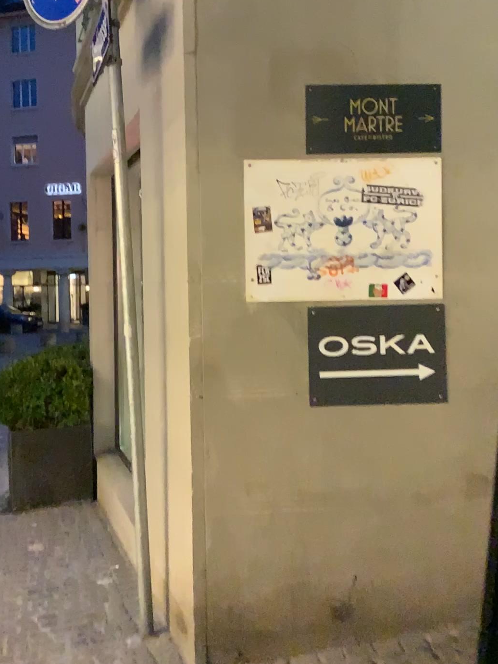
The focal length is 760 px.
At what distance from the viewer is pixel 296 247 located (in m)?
3.03

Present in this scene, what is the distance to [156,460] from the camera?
10.7ft

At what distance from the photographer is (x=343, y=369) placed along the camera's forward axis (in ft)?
10.1

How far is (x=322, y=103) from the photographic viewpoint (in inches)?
118

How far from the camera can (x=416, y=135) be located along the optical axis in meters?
3.05

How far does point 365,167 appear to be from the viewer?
3037 millimetres

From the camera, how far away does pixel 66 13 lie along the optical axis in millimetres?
3427

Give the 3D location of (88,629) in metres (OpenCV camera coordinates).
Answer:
(-0.74, 1.36, 3.60)

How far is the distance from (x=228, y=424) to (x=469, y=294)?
3.63 feet

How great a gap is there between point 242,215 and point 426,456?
122cm

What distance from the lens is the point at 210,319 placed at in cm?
303

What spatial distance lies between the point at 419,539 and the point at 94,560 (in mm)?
2133

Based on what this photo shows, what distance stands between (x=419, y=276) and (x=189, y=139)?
42.3 inches

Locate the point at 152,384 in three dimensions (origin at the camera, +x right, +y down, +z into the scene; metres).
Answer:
(-0.41, 0.22, 3.24)

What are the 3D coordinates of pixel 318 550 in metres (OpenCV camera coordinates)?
(0.28, 0.86, 3.12)

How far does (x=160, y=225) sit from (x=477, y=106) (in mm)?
1373

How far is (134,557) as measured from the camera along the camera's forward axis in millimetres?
3618
